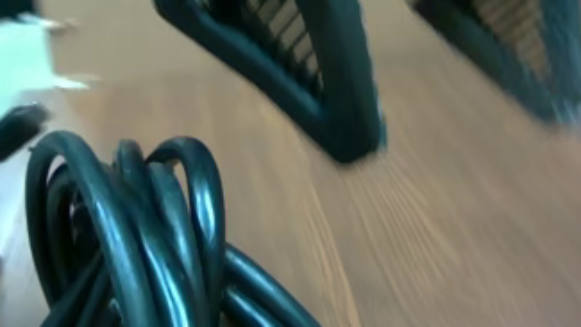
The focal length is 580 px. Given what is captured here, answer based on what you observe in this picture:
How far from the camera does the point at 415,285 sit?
60.7 centimetres

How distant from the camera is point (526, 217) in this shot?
704 millimetres

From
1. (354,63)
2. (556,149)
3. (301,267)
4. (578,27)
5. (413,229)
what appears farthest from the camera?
(556,149)

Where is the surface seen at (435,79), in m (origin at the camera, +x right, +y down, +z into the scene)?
(0.231, -0.138, 0.982)

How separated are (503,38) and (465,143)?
64.1 cm

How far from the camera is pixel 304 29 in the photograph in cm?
14.8

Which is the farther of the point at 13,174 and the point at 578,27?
the point at 13,174

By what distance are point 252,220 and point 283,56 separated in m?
0.53

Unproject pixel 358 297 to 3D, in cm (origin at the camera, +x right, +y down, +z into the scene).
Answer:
(6.3, 13.0, 58.9)

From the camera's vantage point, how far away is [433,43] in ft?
3.41

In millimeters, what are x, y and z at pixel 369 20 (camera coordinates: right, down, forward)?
(129, -241, 992)

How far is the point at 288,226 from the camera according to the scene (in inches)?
26.36

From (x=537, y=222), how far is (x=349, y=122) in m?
0.62

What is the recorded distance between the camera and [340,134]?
5.52 inches

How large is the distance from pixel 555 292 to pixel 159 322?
0.61 m

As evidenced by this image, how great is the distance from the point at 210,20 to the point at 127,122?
0.71 m

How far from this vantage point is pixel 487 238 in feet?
2.20

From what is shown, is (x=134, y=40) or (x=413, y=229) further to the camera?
(x=134, y=40)

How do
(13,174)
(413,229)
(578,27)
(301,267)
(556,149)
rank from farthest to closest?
(556,149), (13,174), (413,229), (301,267), (578,27)

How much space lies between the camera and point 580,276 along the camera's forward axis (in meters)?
0.63

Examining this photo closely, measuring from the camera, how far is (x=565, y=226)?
696 millimetres

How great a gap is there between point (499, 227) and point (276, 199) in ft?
0.82

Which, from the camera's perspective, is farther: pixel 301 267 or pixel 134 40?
pixel 134 40
